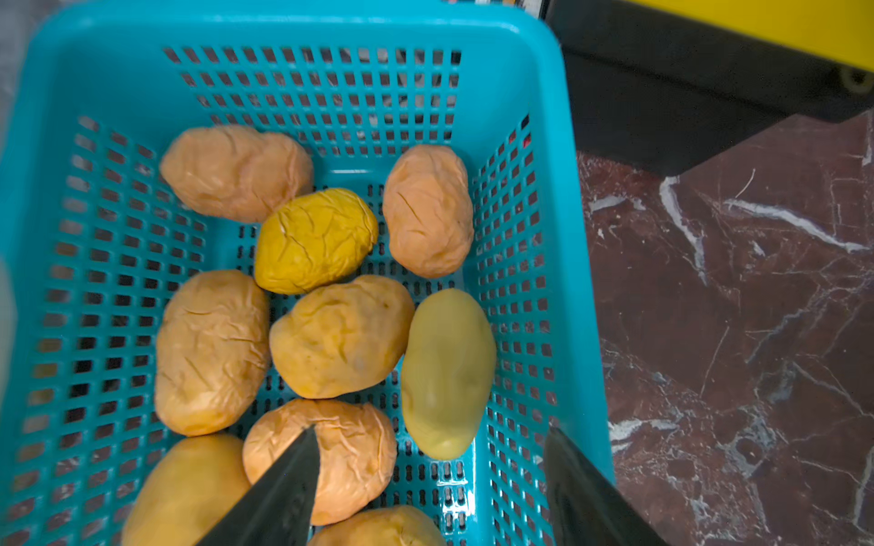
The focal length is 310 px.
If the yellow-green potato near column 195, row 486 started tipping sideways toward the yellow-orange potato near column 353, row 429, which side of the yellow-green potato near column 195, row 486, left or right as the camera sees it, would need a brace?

right

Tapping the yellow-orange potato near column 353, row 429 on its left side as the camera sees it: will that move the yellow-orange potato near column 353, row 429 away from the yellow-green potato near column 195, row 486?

yes

